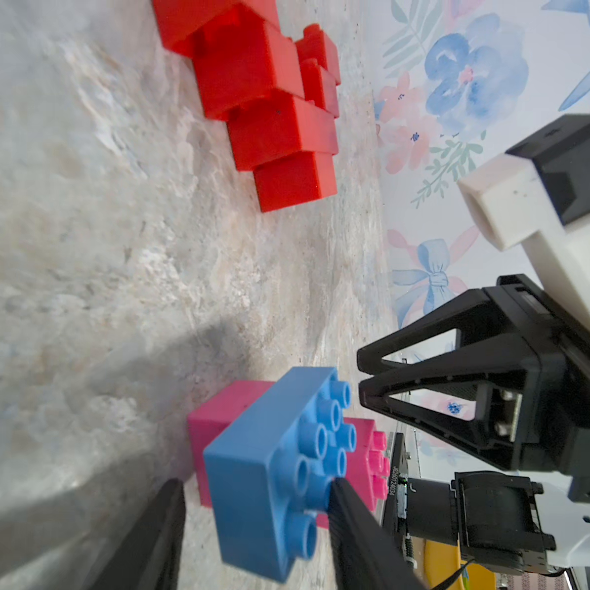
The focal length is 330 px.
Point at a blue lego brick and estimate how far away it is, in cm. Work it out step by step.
Location: (275, 460)
Endpoints: (215, 439), (329, 485)
Apparent size = sqrt((329 - 215)^2 + (485 - 439)^2) = 123 px
Physical size: about 3.3 cm
Depth = focal length * physical size / apparent size = 330 * 3.3 / 123 = 8.9 cm
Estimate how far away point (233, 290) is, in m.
0.138
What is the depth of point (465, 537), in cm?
35.6
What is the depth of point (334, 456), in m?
0.107
